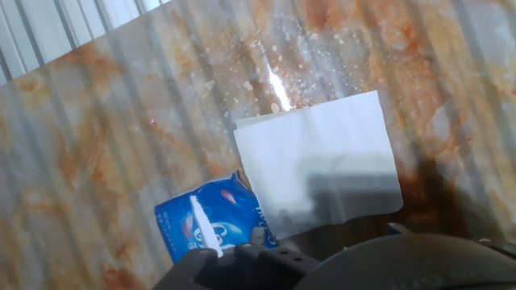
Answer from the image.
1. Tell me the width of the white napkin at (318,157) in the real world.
It's about 6.2 in across.
